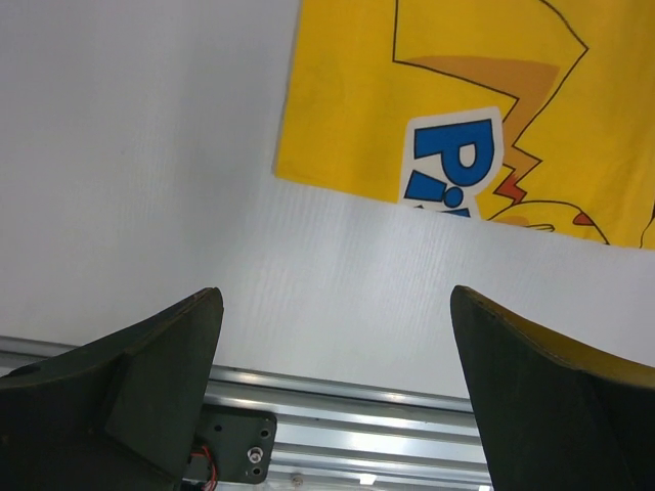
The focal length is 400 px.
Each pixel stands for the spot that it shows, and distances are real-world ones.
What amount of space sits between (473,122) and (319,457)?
0.326 metres

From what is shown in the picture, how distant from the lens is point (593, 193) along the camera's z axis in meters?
0.339

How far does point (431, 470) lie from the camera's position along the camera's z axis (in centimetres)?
39.1

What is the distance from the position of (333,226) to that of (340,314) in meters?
0.077

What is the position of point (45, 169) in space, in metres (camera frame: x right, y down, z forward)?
(-0.207, -0.055, 0.284)

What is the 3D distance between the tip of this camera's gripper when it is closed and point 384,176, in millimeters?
185

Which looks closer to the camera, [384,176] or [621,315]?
[384,176]

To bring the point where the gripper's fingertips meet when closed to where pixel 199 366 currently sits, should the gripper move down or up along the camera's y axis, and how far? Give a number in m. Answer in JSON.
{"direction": "down", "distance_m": 0.019}

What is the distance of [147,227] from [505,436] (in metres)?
0.280

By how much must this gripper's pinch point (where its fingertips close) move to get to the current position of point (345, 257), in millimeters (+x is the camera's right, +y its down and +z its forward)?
(9, -10, 179)

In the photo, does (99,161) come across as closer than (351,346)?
Yes

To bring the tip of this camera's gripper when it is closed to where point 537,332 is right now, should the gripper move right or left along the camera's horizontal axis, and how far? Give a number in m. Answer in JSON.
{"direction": "right", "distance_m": 0.049}

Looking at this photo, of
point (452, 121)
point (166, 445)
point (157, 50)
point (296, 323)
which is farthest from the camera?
point (296, 323)

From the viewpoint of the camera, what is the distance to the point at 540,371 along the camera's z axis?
0.274 feet

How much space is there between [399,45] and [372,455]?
0.359m

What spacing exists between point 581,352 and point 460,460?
371mm

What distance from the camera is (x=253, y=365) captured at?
343 mm

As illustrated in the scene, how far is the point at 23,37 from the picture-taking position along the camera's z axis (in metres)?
0.263

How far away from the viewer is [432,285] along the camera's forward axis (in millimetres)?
344

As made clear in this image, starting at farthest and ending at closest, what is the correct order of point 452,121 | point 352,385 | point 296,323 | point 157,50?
1. point 352,385
2. point 296,323
3. point 452,121
4. point 157,50

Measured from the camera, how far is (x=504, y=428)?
0.103 m

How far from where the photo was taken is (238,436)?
0.350 m

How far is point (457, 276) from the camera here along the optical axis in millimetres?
345

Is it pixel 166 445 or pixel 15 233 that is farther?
pixel 15 233

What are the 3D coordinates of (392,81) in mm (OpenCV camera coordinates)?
(45, -123, 297)

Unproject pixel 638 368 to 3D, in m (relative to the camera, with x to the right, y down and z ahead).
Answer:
(0.056, 0.023, 0.073)

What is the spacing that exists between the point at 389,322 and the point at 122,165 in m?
0.246
